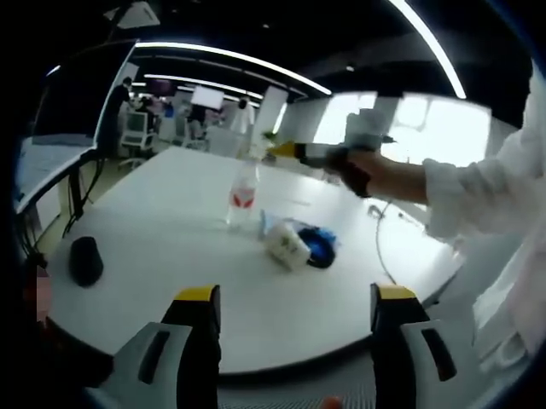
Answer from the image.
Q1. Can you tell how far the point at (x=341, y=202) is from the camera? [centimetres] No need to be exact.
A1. ~105 cm

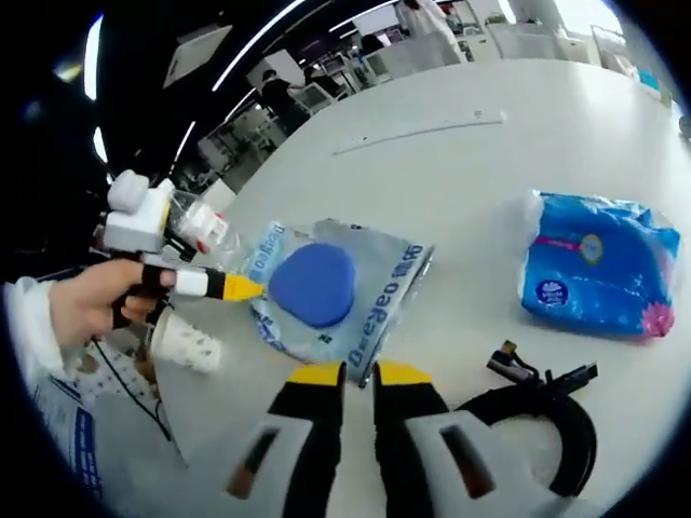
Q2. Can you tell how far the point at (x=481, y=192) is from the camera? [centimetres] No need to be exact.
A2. ~17 cm

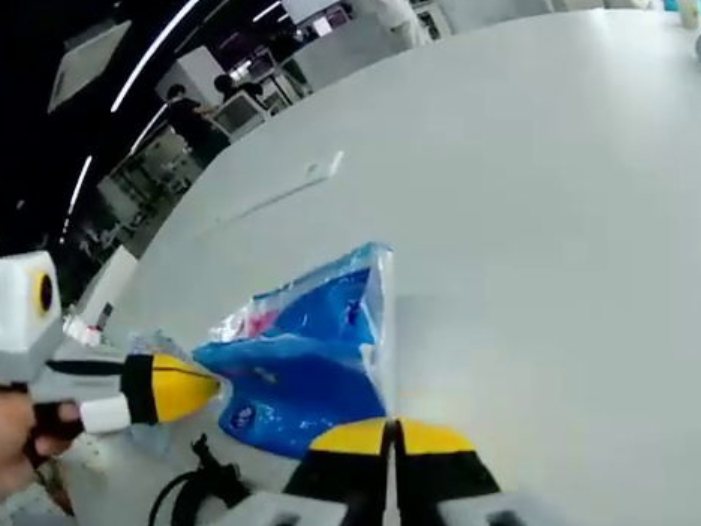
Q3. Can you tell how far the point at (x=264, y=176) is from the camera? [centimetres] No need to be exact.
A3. ~49 cm

